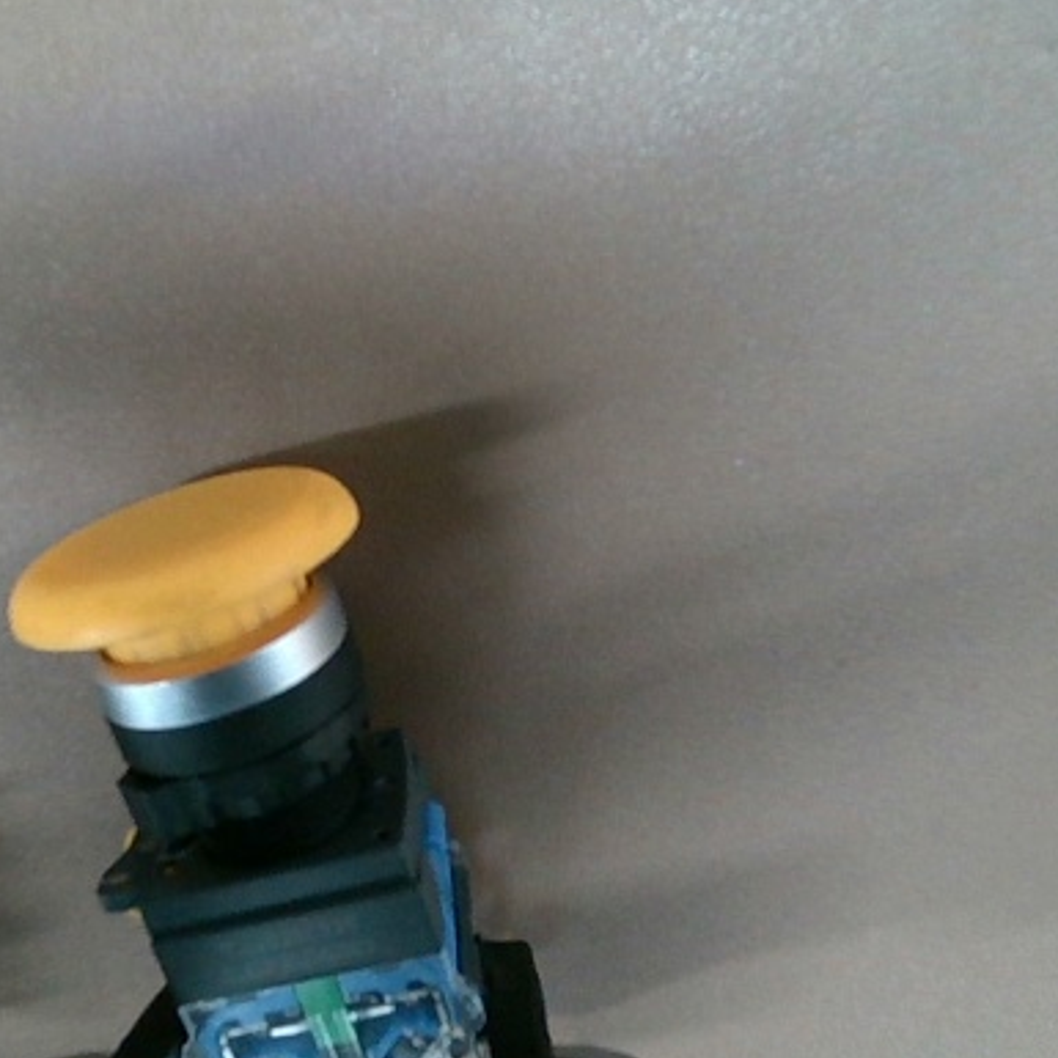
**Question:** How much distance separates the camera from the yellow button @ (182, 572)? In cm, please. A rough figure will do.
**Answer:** about 11cm

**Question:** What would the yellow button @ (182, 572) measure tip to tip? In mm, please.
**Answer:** about 40mm

